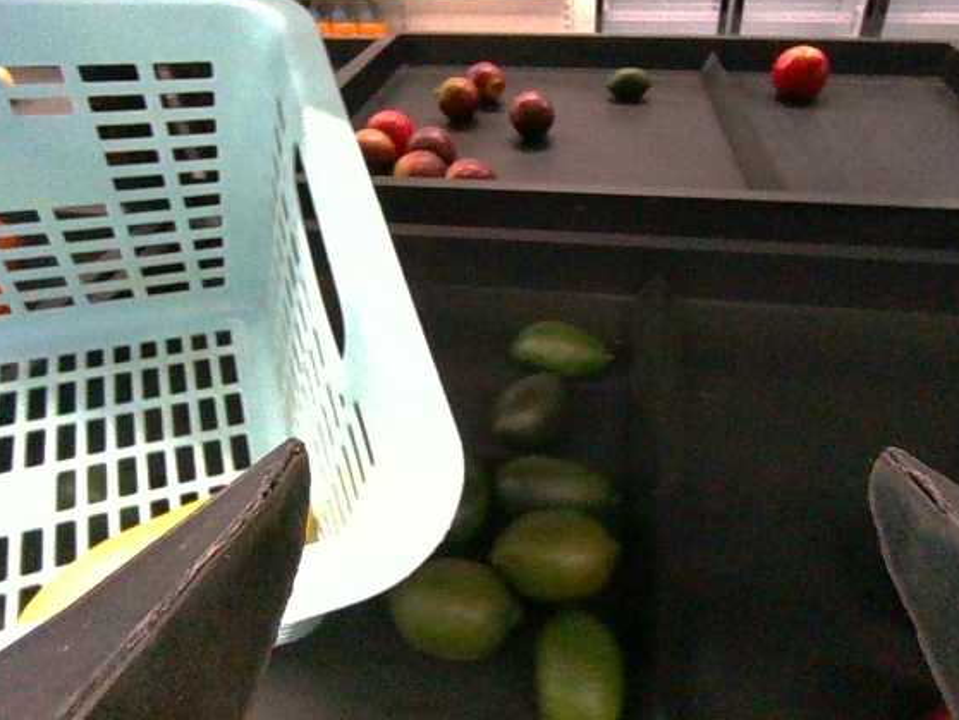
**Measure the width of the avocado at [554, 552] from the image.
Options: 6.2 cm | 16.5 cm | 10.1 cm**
6.2 cm

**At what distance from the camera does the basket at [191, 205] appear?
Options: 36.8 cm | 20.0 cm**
36.8 cm

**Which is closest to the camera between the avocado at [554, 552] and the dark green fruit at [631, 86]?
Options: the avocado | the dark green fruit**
the avocado

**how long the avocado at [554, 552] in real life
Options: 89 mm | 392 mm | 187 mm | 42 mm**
89 mm

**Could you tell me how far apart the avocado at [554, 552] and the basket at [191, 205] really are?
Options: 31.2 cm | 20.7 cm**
31.2 cm

